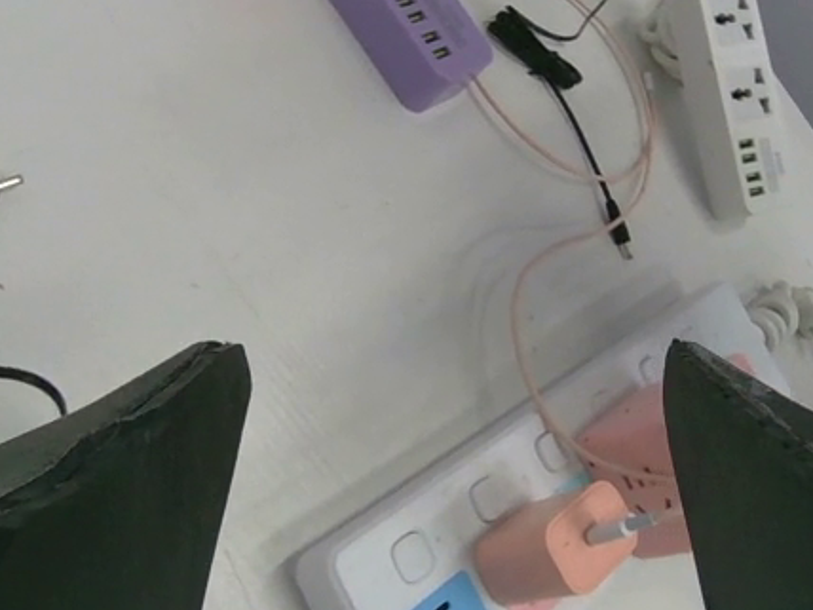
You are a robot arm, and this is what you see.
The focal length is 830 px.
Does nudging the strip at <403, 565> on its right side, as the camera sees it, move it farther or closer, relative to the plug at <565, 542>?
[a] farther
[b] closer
a

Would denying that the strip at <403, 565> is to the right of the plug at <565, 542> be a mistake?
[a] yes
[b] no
b

